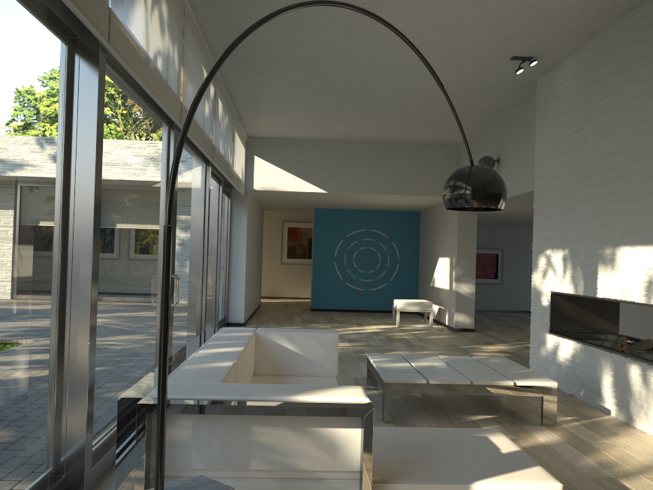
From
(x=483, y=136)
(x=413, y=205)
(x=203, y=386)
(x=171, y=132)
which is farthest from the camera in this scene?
(x=413, y=205)

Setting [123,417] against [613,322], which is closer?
[123,417]

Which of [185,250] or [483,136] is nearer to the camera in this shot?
[185,250]

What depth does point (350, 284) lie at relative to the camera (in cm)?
1422

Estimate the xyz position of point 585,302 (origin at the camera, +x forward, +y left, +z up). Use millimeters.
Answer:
(6367, -2492, -548)

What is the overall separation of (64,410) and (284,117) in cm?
665

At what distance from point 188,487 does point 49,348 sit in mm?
1349

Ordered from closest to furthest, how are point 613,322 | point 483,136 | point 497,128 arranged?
point 613,322 < point 497,128 < point 483,136

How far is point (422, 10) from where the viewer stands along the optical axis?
509 centimetres

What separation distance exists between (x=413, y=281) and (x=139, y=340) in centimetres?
1055

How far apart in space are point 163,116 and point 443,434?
2957 millimetres

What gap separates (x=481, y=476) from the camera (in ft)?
7.75

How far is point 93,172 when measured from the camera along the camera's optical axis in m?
3.06

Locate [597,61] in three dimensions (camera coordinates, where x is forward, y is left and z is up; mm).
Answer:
(5483, -2241, 1513)

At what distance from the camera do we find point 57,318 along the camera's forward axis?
2.99 m

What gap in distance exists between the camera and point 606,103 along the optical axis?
530cm

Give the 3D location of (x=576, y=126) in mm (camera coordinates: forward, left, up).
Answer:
(5871, -2208, 1049)

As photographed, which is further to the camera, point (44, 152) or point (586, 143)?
point (586, 143)

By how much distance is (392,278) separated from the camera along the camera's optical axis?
1426 cm

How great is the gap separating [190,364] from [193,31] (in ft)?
11.2

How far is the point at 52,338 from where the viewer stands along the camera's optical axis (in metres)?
2.94

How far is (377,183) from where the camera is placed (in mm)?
10821

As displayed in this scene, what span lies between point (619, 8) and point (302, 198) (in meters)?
7.60
